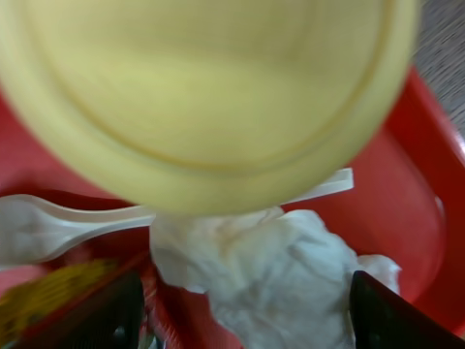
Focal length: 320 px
What's the camera's distance to the red tray at pixel (418, 214)? Tell me briefly.
Answer: About 141 millimeters.
Can you see if the red tray at pixel (418, 214) is left of the fingertips? Write 1 for yes and 0 for no.
Answer: 0
